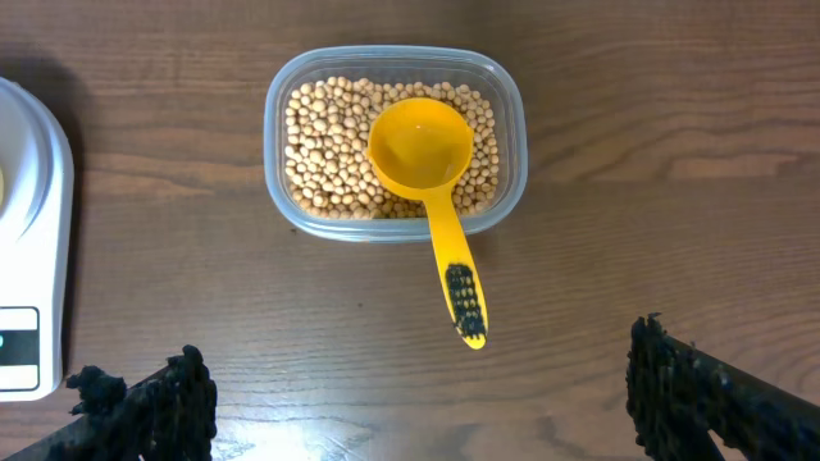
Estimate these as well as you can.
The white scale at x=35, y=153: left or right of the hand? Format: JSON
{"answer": "left"}

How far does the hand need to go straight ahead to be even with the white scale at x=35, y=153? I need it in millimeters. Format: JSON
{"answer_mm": 189}

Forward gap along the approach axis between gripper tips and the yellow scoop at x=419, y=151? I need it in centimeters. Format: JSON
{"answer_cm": 19.6}

